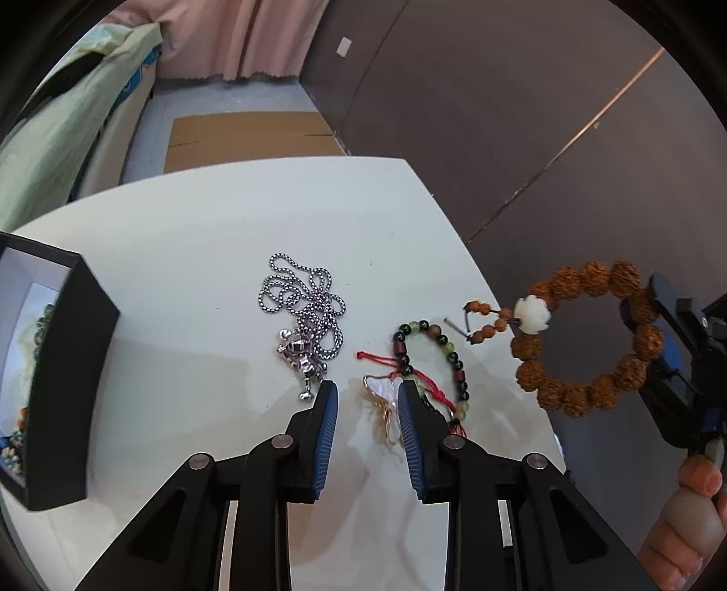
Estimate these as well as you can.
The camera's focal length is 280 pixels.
the white table located at (204,237) depth value (centimeters)	15.1
real distance the spot at (385,513) to the spot at (171,384) (centimeters)	13.1
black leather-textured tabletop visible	nope
